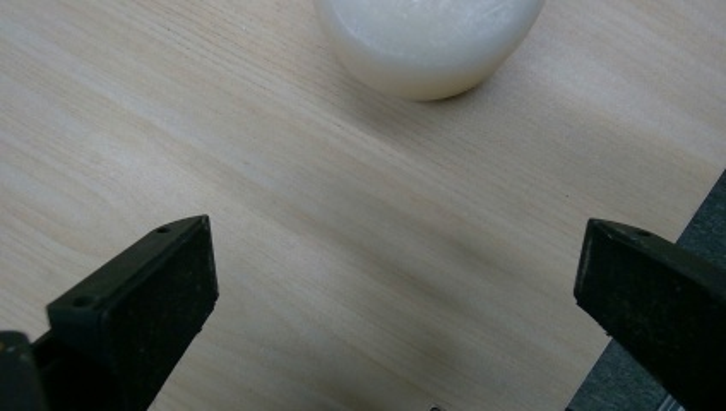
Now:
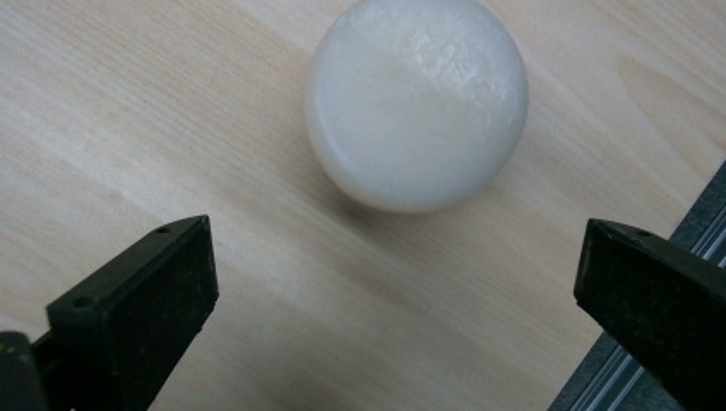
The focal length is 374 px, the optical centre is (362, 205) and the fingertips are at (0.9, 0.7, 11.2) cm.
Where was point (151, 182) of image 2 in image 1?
[179, 109]
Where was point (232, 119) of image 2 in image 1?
[249, 35]
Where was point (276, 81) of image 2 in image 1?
out of view
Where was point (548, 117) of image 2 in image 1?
out of view
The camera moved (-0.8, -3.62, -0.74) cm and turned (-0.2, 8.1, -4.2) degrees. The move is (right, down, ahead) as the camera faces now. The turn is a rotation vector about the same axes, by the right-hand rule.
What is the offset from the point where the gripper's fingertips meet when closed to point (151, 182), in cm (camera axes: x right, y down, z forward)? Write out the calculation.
Match in image 1: (179, 109)
Lens distortion: small
With the camera's turn undone = (179, 109) rotated by (0.2, -8.1, 4.2) degrees = (116, 83)
Disparity in y = 83 - 182 = -99 px
Pixels from centre = 83 - 205 = -122 px
Depth = (focal length · move down - pixels from centre · move ahead) / disparity = (374 · (-3.62) - (-122) · (-0.74)) / (-99) = (-1353.88 - 90.28) / (-99) = -1444.16 / (-99) = 14.6 cm
Right of the camera = (x - centre x) · depth / focal length = (151 - 362) · 14.6 / 374 = -8.2 cm
Down from the camera = (y - centre y) · depth / focal length = (182 - 205) · 14.6 / 374 = -0.9 cm
From the fingertips = (right, down, depth) - fingertips = (-8.2, -0.9, 14.6) - (0.9, 0.7, 11.2) = (-9.1, -1.6, 3.4) cm
If I closed now, would that point be between the fingertips? no
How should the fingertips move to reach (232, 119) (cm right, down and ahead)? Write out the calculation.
Match in image 1: (249, 35)
Lens distortion: small
With the camera's turn undone = (249, 35) rotated by (0.2, -8.1, 4.2) degrees = (202, 14)
Disparity in y = 14 - 119 = -105 px
Pixels from centre = 14 - 205 = -191 px
Depth = (focal length · move down - pixels from centre · move ahead) / disparity = (374 · (-3.62) - (-191) · (-0.74)) / (-105) = (-1353.88 - 141.34) / (-105) = -1495.22 / (-105) = 14.2 cm
Right of the camera = (x - centre x) · depth / focal length = (232 - 362) · 14.2 / 374 = -4.9 cm
Down from the camera = (y - centre y) · depth / focal length = (119 - 205) · 14.2 / 374 = -3.3 cm
From the fingertips = (right, down, depth) - fingertips = (-4.9, -3.3, 14.2) - (0.9, 0.7, 11.2) = (-5.8, -4.0, 3.0) cm
If I closed now, would that point be between the fingertips? no
